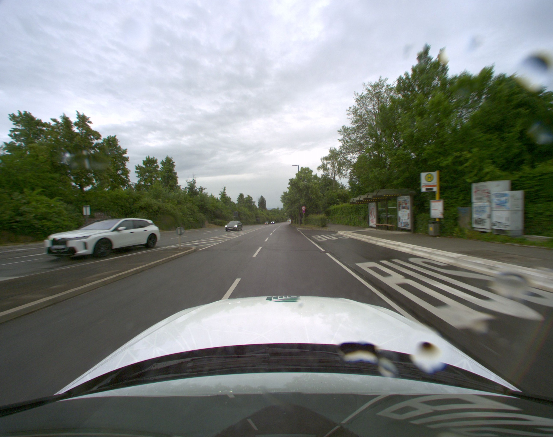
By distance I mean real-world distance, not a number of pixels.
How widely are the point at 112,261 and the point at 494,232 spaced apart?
14.2 metres

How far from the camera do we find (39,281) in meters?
4.66

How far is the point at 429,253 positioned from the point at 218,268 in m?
6.98

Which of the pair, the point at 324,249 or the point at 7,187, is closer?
the point at 324,249

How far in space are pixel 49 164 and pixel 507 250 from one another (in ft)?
103

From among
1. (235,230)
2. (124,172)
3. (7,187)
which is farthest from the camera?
(124,172)

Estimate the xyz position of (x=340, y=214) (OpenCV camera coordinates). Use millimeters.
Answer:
(8443, -394, 29073)

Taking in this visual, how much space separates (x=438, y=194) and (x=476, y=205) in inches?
99.0

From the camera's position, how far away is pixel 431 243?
8.34 m

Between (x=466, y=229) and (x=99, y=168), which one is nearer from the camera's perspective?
(x=466, y=229)

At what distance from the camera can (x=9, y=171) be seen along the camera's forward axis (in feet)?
54.7

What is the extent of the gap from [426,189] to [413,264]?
5982 millimetres

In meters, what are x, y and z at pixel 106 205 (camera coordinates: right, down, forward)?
(-19.88, -1.32, 23.72)

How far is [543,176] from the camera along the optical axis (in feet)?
23.3

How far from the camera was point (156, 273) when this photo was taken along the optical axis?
19.3 feet

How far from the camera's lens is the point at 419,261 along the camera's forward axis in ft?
21.0

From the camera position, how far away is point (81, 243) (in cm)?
815

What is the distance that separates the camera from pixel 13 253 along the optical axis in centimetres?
1038

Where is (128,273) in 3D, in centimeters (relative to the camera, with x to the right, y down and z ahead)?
(-419, 153, 571)

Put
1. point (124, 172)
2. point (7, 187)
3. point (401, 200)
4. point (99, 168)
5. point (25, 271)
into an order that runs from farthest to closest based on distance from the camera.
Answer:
point (124, 172) > point (99, 168) > point (7, 187) > point (401, 200) > point (25, 271)

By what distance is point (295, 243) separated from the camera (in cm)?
1296

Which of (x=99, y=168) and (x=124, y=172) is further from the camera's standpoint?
(x=124, y=172)

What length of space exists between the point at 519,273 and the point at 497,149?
8043mm
